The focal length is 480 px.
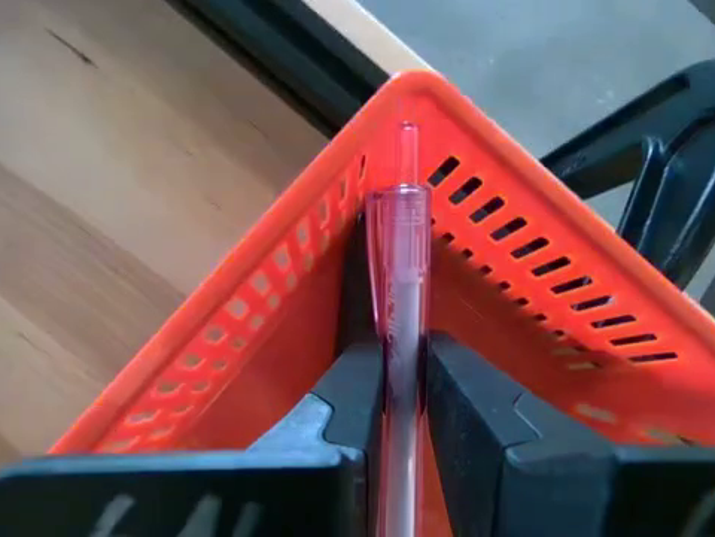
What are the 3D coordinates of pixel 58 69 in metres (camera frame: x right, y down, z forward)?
(-0.089, -0.059, 0.144)

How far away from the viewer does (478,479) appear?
2.75 inches

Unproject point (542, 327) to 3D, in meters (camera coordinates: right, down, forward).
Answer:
(0.054, 0.017, 0.140)

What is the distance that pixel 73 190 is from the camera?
0.141 m

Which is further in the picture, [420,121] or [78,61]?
[78,61]

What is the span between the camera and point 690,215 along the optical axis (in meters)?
0.120

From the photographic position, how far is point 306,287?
142mm

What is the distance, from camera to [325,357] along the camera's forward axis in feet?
0.472

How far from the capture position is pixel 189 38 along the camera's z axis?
6.01 inches

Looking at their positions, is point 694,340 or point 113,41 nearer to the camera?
point 694,340

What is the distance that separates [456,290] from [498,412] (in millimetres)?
74

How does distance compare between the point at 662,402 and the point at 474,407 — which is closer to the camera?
the point at 474,407

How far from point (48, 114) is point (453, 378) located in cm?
13.9

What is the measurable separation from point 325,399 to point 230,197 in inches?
3.69

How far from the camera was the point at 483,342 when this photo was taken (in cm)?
14.3

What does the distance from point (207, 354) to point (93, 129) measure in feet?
0.273

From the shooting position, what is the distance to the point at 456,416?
8.0 centimetres
